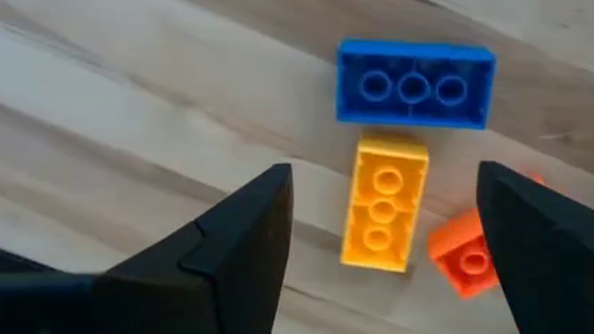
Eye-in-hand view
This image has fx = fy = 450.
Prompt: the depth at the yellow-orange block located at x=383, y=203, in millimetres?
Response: Roughly 211 millimetres.

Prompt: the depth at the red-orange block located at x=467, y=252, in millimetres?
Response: Roughly 220 millimetres.

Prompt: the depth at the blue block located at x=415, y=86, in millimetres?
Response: Roughly 187 millimetres.

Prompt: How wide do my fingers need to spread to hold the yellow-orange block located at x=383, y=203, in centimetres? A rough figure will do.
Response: Roughly 3 centimetres.

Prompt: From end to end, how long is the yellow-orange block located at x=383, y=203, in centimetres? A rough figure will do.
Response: Roughly 7 centimetres.

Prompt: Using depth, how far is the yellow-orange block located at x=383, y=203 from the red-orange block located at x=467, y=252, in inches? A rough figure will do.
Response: Roughly 2 inches.

